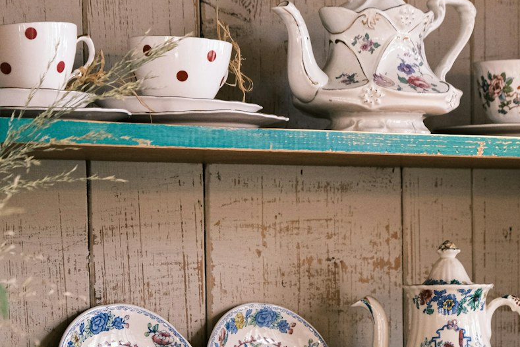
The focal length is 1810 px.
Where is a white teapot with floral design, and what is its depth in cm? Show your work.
Position in the image: (374, 61)
Edge pixels: (290, 72), (465, 43)
Apparent span = sqrt((465 - 290)**2 + (72 - 43)**2) = 177 px
Physical span ~ 16.5 cm
Depth = focal length * physical span / apparent span = 1810 * 16.5 / 177 = 168.7 cm
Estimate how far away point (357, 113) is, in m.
1.66
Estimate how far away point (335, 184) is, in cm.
178.9
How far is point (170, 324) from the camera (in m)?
1.70
